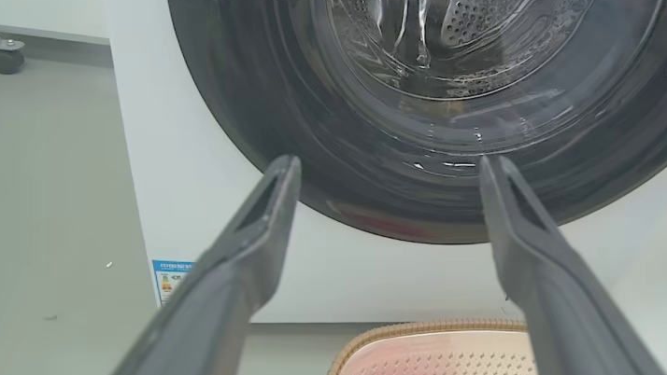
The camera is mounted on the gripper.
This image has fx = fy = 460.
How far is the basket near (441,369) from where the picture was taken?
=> 519 millimetres
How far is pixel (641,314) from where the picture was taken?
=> 710 millimetres
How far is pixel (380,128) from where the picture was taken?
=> 423 millimetres
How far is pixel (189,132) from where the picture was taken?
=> 424 millimetres
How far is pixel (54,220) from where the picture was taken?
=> 742 millimetres
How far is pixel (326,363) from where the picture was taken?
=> 599 millimetres
